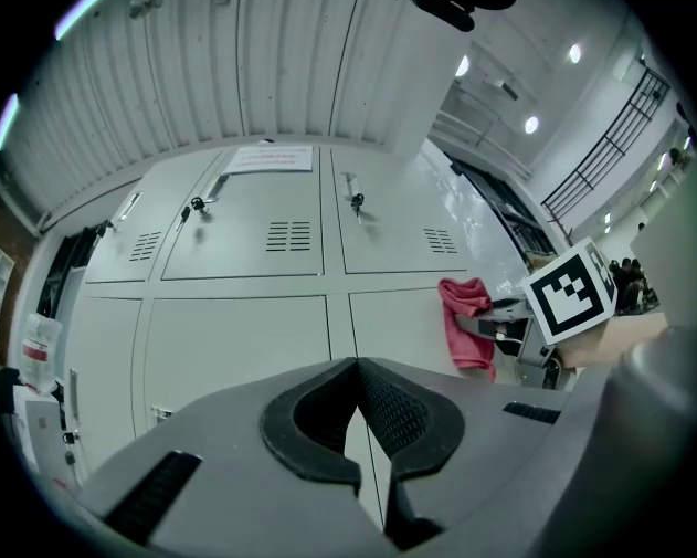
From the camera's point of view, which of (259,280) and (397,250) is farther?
(397,250)

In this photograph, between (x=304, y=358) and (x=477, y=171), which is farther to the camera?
(x=477, y=171)

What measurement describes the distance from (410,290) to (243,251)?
26.0 centimetres

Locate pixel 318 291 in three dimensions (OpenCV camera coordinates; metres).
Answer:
(-0.040, 0.016, 0.221)

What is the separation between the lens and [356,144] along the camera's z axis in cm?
121.0

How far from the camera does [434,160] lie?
5.453 ft

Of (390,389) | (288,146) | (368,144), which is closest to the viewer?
(390,389)

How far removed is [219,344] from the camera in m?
0.166

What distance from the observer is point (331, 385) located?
0.076 m

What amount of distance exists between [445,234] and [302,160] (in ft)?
1.263

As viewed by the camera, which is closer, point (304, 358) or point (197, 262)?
point (304, 358)

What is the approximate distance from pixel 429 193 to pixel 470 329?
0.366m

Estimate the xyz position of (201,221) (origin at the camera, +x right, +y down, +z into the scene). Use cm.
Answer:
(-26.4, -10.2, 23.5)

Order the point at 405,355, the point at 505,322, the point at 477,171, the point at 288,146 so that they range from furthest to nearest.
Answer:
the point at 477,171
the point at 288,146
the point at 405,355
the point at 505,322

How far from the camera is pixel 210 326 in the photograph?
17.2 cm

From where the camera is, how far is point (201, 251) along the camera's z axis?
21.3cm

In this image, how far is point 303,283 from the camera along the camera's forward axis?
0.729 ft

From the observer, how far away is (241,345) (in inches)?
6.77

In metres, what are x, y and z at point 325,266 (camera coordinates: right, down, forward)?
(-0.033, -0.018, 0.239)

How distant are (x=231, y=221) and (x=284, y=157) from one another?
0.241 metres

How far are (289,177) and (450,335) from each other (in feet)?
1.397

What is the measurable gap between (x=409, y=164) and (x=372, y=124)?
1.133 m

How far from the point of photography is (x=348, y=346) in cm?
19.6
